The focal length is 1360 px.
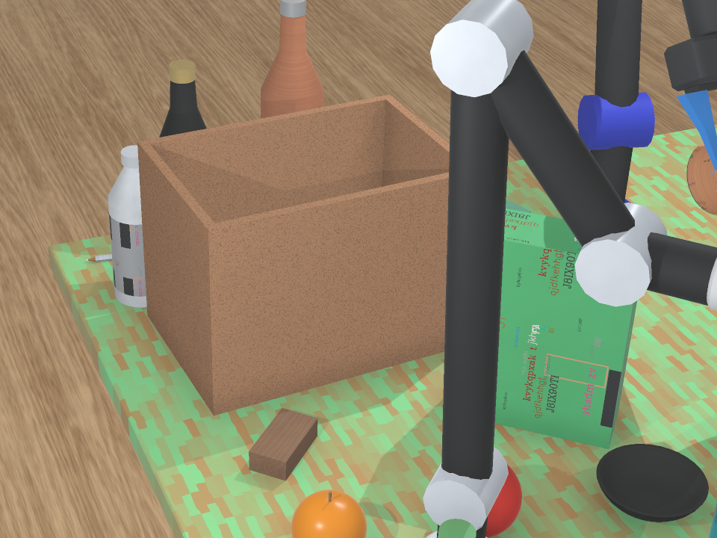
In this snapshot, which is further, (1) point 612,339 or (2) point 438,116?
(2) point 438,116

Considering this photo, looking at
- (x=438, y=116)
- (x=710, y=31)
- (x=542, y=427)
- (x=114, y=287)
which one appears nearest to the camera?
(x=710, y=31)

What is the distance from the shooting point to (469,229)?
0.996m

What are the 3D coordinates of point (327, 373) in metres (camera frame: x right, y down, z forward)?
(-0.033, 0.110, 1.437)

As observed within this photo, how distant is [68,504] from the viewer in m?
2.618

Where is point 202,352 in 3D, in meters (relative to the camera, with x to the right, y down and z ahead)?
(-0.159, 0.084, 1.381)

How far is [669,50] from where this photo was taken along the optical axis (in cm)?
129.9

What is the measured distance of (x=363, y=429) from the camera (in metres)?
1.383

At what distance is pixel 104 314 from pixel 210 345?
237 mm

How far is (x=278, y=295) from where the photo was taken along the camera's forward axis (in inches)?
53.33

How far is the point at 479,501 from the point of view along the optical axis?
1.108m

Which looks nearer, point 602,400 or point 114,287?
point 602,400

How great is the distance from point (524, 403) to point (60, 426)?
165.4cm

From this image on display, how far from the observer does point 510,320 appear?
1.328m

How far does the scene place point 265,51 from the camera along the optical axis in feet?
14.789

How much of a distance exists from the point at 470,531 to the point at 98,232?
2.531 metres

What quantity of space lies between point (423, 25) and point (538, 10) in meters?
0.464
